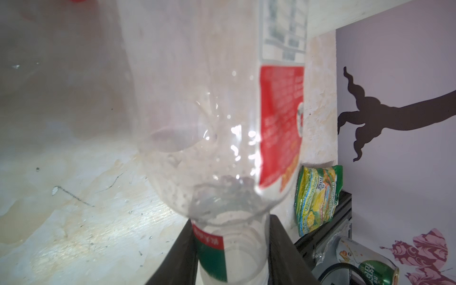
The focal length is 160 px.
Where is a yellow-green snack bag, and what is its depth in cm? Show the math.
Location: (319, 186)
Opposite edges: (318, 168), (318, 226)
Size in pixels = 226 - 168 = 58 px
Physical size ≈ 11.9 cm
Depth = focal length * physical size / size in pixels = 160 * 11.9 / 58 = 32.8 cm
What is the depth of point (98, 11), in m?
0.15
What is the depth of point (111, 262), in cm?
16.7
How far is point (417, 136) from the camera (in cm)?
35.8
